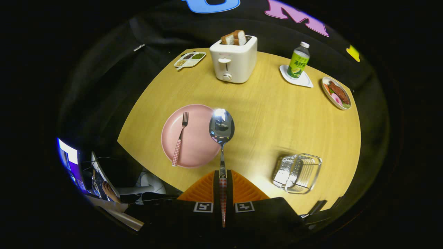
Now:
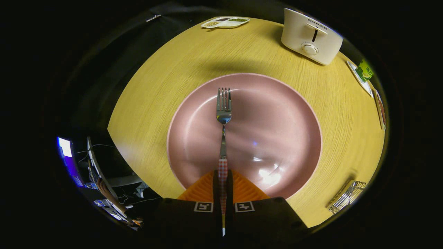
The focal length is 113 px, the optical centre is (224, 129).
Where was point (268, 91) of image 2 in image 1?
[199, 111]
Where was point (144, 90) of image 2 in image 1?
[145, 114]
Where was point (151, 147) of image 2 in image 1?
[150, 143]
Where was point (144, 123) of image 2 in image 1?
[146, 132]
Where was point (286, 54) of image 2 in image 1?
[217, 84]
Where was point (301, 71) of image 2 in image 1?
[224, 94]
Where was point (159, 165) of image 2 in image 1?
[154, 151]
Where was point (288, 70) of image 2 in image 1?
[215, 96]
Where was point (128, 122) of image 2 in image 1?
[136, 132]
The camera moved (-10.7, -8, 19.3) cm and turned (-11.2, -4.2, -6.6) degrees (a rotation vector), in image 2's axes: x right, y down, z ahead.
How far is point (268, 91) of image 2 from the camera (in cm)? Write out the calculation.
In image 1: (199, 111)
Lens distortion: too large to triangulate
Depth ≈ 14.9 cm
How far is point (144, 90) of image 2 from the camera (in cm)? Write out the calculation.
In image 1: (145, 114)
Lens distortion: too large to triangulate
Depth ≈ 20.4 cm
